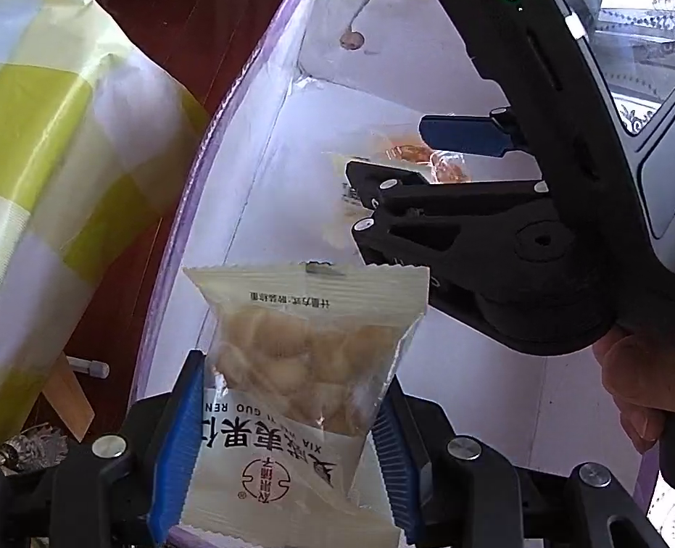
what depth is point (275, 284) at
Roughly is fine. Approximately 0.11 m
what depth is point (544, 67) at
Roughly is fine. Approximately 0.07 m
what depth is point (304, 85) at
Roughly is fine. Approximately 0.32 m
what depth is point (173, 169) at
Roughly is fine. Approximately 0.22 m
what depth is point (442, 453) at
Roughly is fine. Approximately 0.08 m
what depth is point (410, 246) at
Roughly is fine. Approximately 0.13 m
